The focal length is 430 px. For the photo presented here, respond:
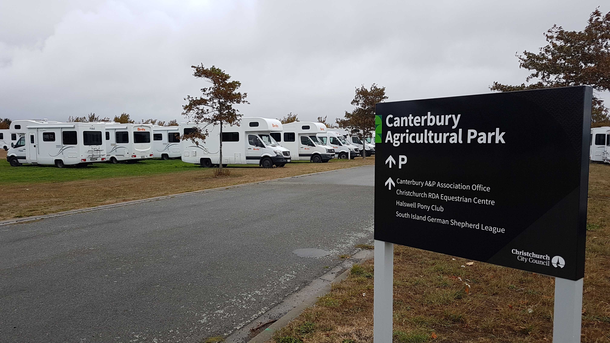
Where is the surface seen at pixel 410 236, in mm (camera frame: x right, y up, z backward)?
(734, -448, -2990)

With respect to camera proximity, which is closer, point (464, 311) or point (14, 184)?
point (464, 311)

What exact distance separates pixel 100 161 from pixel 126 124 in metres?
3.46

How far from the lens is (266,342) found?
3484 millimetres

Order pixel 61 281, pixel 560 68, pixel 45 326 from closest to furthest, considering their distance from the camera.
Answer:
pixel 45 326, pixel 61 281, pixel 560 68

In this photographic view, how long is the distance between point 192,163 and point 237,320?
23.8 meters

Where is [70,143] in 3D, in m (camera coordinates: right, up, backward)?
(-14.12, 1.70, -25.94)

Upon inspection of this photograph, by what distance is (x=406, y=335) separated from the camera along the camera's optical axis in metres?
3.51

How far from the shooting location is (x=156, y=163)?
30391 millimetres

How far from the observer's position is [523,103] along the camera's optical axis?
250 cm

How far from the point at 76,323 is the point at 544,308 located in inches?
171

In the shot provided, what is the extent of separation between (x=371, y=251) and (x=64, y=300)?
13.2 feet

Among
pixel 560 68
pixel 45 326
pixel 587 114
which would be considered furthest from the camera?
pixel 560 68

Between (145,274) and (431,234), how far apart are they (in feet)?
12.6

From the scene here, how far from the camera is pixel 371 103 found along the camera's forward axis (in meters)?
36.5

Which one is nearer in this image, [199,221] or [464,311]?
[464,311]

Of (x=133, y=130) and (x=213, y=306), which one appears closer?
(x=213, y=306)

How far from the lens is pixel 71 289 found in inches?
191

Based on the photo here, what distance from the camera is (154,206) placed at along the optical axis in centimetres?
1086

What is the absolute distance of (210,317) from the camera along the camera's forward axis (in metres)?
4.06

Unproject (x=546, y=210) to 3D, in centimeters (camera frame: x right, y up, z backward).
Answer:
(134, -22, -239)

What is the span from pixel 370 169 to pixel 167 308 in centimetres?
1914

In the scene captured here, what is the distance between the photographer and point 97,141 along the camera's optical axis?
26922 mm
